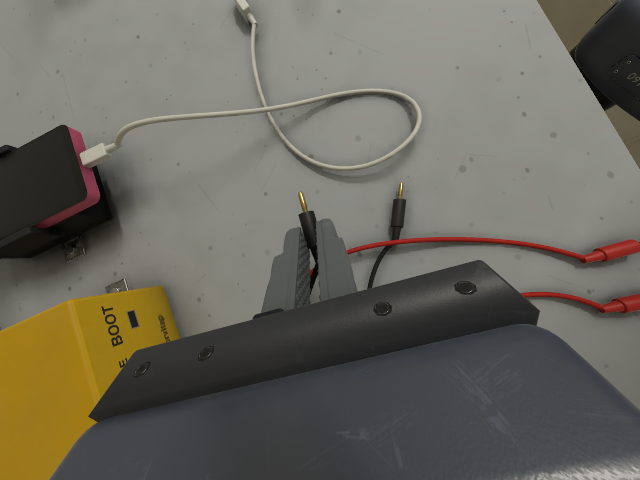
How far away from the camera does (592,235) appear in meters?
0.187

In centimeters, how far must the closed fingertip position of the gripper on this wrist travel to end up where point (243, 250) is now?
9.7

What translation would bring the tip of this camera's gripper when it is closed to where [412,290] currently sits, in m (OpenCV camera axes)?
(0.029, 0.016, -0.094)

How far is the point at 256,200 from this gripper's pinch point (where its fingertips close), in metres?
0.097

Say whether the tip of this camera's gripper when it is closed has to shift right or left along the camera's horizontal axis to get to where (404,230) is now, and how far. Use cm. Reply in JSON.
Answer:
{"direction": "right", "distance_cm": 8.0}

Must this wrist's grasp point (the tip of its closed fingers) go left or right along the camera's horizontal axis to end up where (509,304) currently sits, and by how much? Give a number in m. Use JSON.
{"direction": "right", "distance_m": 0.046}

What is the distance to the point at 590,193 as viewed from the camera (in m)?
0.189

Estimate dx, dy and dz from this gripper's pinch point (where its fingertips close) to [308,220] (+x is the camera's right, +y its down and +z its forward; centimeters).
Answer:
(-0.3, -1.0, -0.4)

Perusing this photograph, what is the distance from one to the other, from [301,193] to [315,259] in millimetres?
45

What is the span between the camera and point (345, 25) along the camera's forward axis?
0.741 ft

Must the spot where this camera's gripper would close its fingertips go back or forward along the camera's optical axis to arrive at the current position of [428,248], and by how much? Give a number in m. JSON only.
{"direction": "forward", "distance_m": 0.046}

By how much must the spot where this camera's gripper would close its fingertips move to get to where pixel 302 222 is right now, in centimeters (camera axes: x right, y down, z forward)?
(-0.7, -0.9, -0.3)

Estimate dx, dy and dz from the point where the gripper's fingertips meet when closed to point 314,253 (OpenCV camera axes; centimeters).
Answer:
(0.1, 1.1, -0.4)

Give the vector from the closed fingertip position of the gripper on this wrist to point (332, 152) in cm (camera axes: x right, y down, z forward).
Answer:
(1.7, -8.0, 6.3)

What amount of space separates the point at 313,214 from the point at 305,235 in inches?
0.59

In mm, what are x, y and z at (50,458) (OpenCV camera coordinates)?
(-170, 138, 147)

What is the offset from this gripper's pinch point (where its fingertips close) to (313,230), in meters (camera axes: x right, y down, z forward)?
(0.001, -0.004, -0.005)

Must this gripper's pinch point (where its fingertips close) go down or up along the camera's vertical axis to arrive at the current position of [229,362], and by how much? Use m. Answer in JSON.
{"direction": "down", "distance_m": 0.034}

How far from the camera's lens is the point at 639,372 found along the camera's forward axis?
176 millimetres
